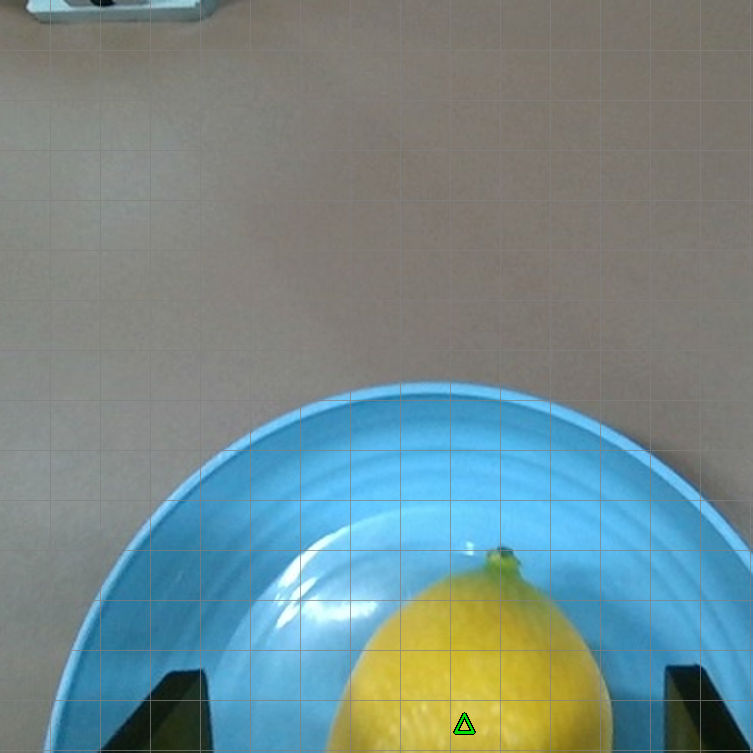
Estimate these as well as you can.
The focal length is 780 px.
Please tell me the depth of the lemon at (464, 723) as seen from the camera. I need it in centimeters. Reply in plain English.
That's 14.6 cm.

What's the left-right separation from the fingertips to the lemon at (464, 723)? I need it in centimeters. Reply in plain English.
It's 0.6 cm right.

